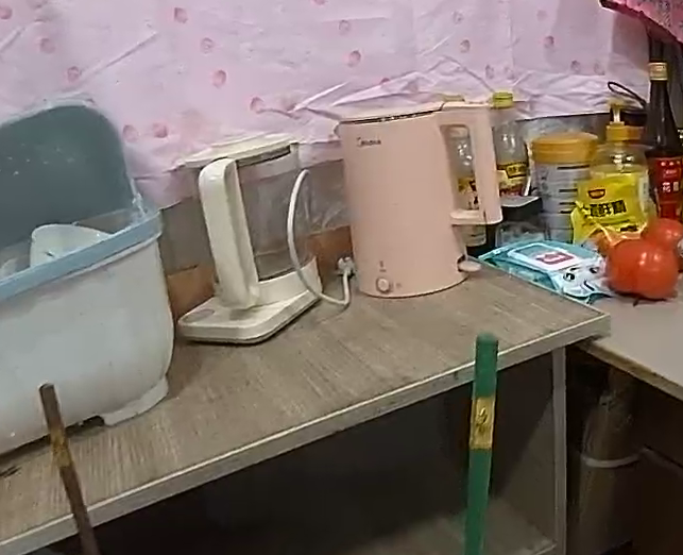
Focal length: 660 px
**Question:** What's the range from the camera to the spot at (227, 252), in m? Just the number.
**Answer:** 0.730

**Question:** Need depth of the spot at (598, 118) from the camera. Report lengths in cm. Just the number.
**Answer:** 108.2

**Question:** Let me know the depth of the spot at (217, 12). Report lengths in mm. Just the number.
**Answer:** 811

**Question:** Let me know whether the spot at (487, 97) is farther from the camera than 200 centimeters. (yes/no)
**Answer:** no

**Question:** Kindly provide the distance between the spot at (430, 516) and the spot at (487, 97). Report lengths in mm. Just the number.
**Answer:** 657

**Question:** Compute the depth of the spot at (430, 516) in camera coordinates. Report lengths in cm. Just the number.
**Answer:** 91.9

